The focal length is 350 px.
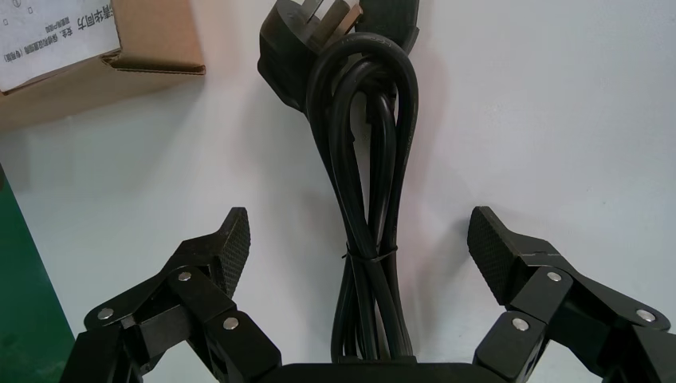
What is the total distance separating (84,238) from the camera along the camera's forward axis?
0.260 meters

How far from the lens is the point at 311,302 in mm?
206

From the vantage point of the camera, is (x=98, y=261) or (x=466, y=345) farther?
(x=98, y=261)

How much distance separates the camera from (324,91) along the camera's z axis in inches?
4.86

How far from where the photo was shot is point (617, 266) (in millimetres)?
149

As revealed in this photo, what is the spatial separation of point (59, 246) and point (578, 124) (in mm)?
353

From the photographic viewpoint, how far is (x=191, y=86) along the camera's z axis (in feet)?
0.633

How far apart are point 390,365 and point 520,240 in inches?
3.16

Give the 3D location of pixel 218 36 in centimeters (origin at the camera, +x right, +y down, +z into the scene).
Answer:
(-6.3, -8.4, 18.1)

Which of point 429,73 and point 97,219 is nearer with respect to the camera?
point 429,73

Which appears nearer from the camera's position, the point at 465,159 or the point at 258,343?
the point at 258,343

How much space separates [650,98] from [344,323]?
0.504 feet

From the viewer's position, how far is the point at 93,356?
0.261 ft

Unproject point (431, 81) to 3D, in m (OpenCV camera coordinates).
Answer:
(0.041, -0.050, 0.152)

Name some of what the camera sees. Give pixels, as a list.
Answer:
- black power cable [369,199]

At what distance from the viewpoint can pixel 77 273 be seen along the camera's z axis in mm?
275

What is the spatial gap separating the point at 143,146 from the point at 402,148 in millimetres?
167

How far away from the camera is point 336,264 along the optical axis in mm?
193
